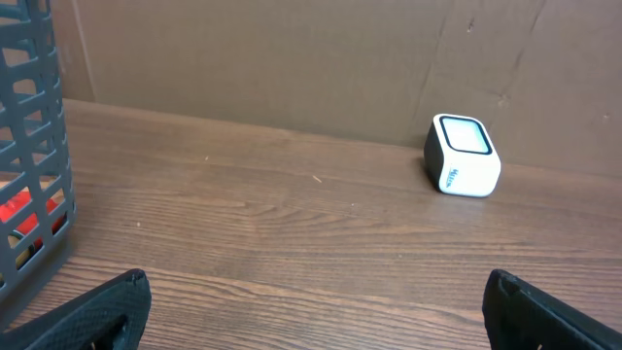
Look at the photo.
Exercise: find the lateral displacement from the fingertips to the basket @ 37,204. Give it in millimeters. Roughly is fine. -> Left 192 millimeters.
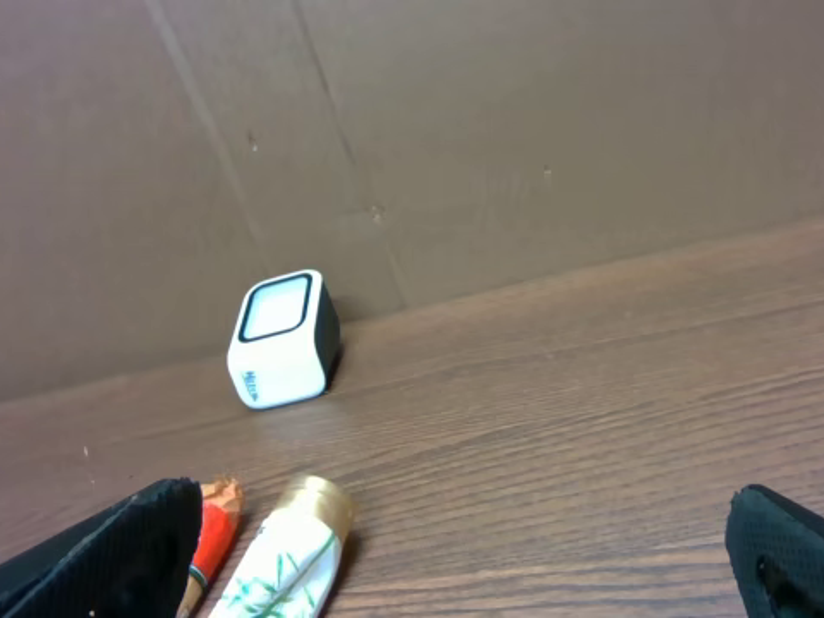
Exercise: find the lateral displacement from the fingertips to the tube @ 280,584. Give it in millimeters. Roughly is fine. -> Left 94 millimeters.
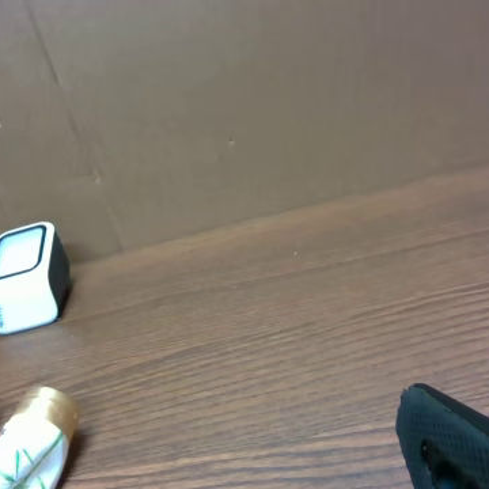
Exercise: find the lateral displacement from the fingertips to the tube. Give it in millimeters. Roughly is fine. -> Left 108 millimeters.
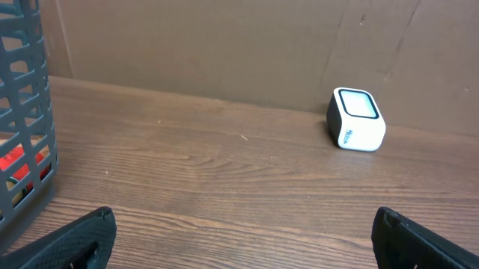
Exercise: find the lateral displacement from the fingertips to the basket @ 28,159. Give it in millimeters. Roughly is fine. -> Left 192 millimeters.
